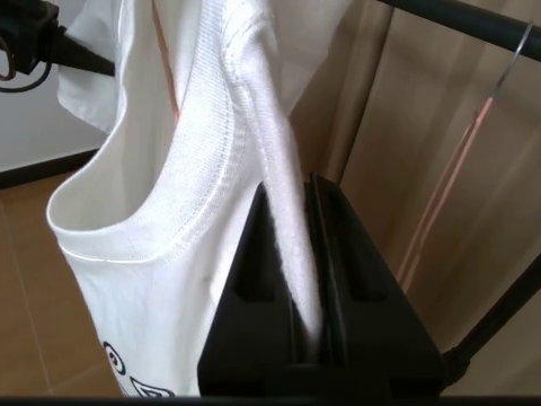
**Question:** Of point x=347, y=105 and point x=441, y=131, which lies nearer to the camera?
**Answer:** point x=441, y=131

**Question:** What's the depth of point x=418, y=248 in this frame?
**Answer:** 0.776 m

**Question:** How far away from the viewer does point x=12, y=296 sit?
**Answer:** 1.327 m

